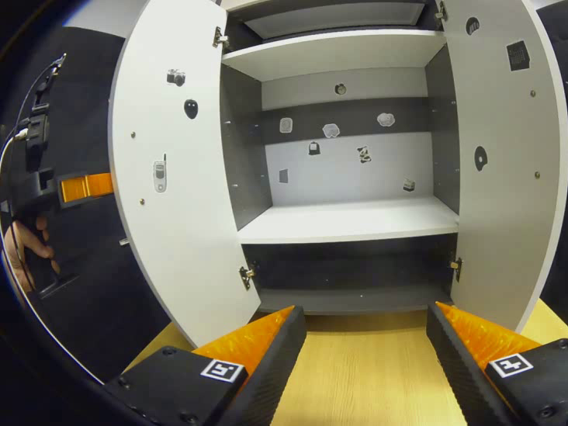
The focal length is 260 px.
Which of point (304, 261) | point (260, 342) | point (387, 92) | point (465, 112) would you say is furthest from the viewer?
point (304, 261)

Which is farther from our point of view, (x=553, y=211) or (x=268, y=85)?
(x=268, y=85)

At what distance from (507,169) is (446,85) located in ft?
1.09

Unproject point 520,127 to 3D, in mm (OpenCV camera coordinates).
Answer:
(248, -107, 161)

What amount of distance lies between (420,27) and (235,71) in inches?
21.85

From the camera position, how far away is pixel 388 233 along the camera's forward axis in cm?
45.3

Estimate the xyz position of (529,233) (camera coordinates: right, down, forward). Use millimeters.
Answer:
(258, 33, 169)

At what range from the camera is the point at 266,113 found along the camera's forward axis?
0.72 m

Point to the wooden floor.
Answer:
[368, 387]

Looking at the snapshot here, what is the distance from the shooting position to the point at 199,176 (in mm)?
444

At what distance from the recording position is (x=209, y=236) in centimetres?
47.3

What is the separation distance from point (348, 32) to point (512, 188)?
464mm

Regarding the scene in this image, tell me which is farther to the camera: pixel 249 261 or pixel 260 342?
pixel 249 261

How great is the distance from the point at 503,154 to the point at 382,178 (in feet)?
1.55

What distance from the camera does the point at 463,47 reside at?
0.769 ft

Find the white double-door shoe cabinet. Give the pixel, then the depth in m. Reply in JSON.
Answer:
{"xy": [341, 52], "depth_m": 0.472}

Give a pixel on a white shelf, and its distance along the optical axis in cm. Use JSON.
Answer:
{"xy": [348, 220], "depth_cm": 56.1}

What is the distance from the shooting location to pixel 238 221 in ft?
1.96

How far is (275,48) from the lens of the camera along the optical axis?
441mm

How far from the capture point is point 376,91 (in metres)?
0.60
